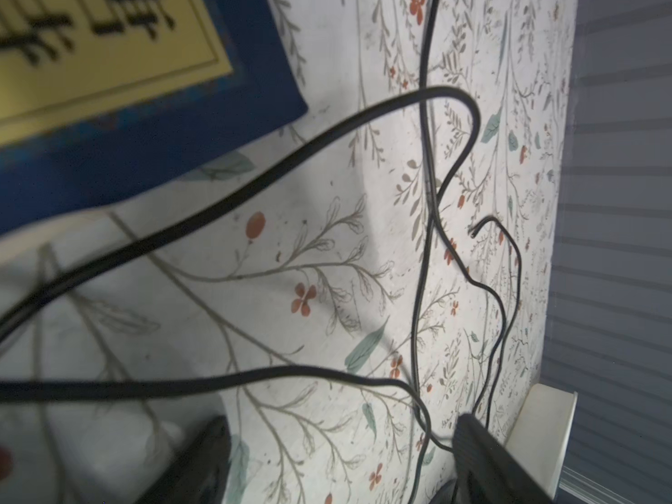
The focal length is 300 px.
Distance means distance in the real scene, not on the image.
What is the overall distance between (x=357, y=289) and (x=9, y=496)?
0.358 feet

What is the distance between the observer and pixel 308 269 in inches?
4.41

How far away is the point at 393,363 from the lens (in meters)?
0.168

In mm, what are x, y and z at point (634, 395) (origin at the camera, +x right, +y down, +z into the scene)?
(560, 252, 555)

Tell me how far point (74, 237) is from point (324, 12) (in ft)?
0.303

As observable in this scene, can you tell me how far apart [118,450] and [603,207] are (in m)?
0.596

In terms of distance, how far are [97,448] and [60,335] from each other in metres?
0.028

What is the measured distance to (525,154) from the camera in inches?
11.26

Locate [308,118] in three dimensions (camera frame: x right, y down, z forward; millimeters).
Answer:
(-9, -41, 101)

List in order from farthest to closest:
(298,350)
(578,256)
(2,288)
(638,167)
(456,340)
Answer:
(578,256)
(638,167)
(456,340)
(298,350)
(2,288)

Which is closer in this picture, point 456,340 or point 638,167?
point 456,340

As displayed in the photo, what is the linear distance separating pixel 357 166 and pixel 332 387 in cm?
8.9

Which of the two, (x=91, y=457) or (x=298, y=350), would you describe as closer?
(x=91, y=457)

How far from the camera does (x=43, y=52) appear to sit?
45 mm

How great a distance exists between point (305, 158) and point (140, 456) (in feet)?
0.300

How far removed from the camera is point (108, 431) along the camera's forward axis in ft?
0.242

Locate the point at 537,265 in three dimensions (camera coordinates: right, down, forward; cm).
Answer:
(27.6, 1.8, 41.1)

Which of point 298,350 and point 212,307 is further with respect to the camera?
point 298,350

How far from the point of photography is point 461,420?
0.088 m

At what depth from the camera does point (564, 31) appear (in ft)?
1.026

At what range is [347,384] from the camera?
141 mm

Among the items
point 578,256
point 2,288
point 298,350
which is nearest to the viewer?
point 2,288

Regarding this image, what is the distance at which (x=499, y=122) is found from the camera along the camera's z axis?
0.738 ft
